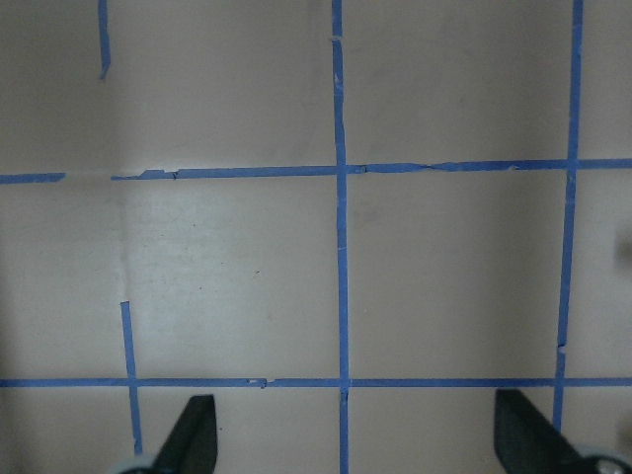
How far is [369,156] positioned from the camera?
1.592 feet

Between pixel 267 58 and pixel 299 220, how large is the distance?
172 mm

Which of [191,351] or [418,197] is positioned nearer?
[418,197]

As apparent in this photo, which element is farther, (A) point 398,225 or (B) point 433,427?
(B) point 433,427

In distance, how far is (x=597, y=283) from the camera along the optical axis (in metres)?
0.49

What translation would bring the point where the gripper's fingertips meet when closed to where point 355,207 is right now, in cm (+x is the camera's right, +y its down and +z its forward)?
(2.8, -8.9, 33.4)

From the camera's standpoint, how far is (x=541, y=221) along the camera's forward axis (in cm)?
48.6

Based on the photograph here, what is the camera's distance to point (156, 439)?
547 mm

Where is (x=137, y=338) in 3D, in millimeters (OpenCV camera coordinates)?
(-208, 116, 529)

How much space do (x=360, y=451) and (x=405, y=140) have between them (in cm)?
35.8

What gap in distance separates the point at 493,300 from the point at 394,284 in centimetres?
10.9

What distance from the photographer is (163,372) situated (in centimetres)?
53.4

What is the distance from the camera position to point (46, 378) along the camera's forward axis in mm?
542

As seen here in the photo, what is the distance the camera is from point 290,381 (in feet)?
1.73

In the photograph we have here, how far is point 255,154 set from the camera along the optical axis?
49.1 cm

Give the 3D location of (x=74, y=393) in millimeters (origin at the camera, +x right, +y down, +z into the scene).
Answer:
(-289, 186, 543)

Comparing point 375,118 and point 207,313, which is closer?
point 375,118

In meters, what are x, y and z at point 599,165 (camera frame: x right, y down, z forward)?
(0.292, -0.074, 0.474)

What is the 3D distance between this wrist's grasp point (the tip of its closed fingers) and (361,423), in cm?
40.4

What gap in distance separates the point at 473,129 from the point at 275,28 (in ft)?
0.75

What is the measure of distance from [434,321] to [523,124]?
8.95 inches

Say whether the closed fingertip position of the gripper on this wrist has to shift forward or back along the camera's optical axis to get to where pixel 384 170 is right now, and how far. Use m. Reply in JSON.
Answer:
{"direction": "forward", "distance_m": 0.326}

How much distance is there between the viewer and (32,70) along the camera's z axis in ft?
1.61

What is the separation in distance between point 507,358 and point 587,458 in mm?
439

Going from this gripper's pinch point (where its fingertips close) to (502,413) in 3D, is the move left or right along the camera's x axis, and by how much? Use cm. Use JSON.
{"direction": "right", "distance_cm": 4.4}
